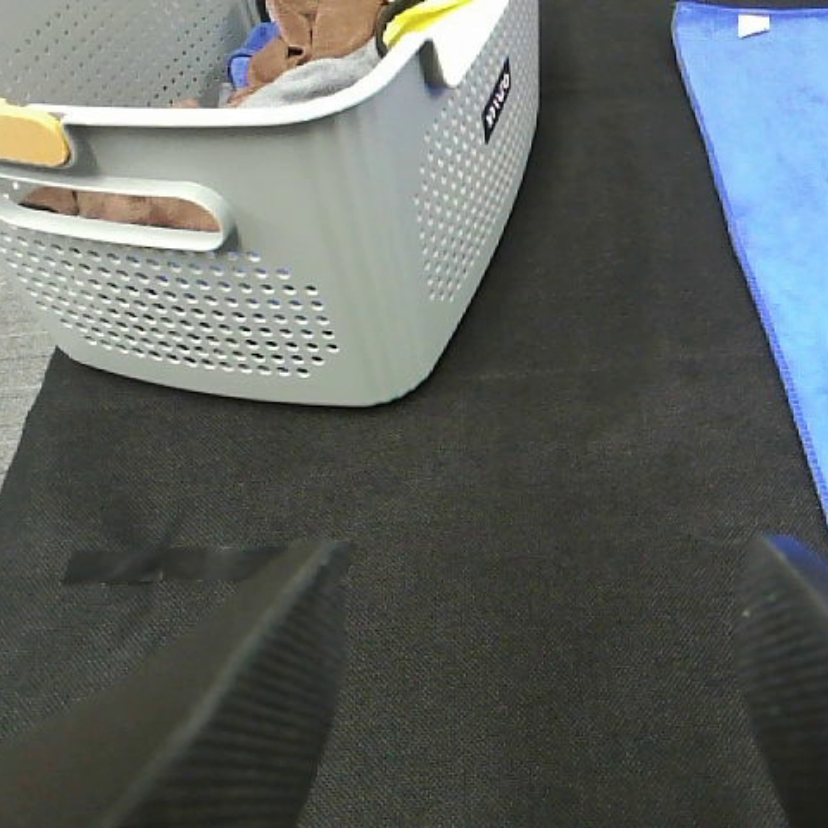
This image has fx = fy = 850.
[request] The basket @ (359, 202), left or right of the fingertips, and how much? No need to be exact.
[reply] 0.07 metres left
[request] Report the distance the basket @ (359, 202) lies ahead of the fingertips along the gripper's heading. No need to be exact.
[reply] around 0.26 metres
